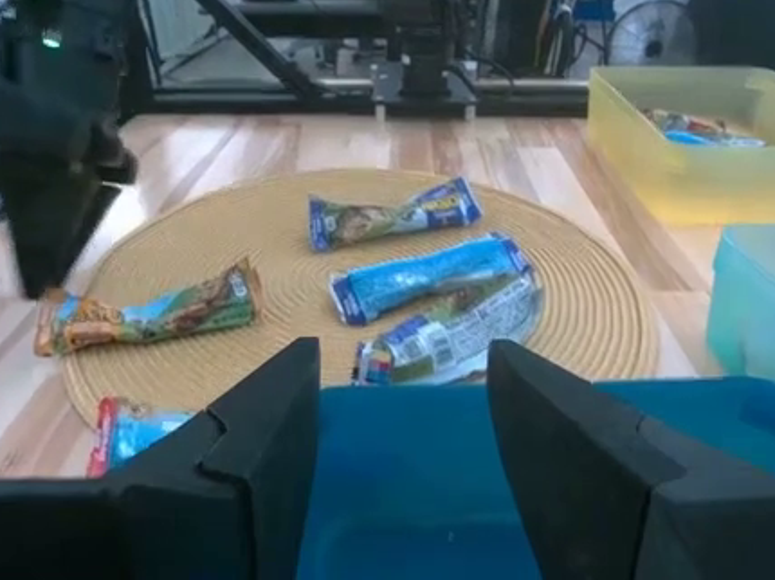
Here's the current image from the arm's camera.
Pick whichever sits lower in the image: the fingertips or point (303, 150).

the fingertips

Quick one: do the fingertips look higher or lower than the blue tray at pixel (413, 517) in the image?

higher

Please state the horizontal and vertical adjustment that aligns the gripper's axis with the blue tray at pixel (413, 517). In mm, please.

14 mm right, then 127 mm down

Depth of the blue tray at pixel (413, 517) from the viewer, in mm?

236 mm

